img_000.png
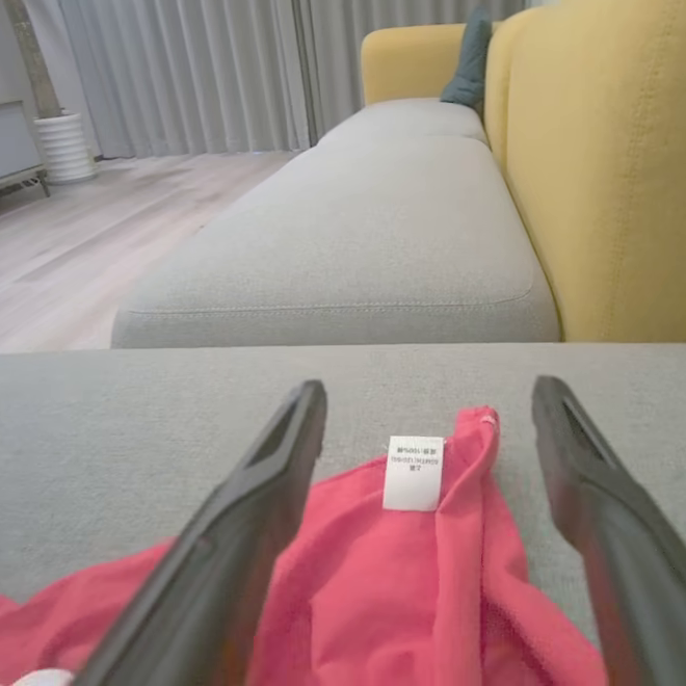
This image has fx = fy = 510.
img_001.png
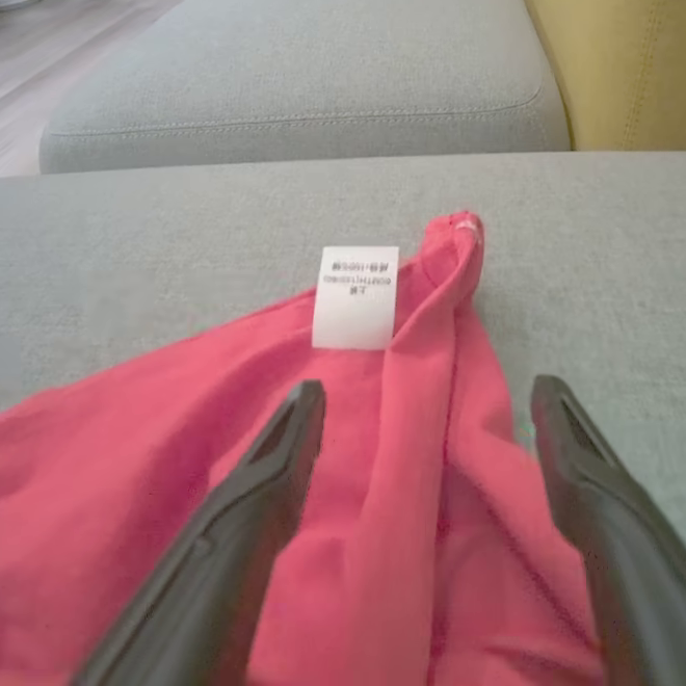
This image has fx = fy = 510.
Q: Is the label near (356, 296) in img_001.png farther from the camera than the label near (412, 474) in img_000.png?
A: nope
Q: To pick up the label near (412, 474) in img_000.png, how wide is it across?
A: 2.5cm
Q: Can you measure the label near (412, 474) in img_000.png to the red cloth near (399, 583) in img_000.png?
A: 4.7cm
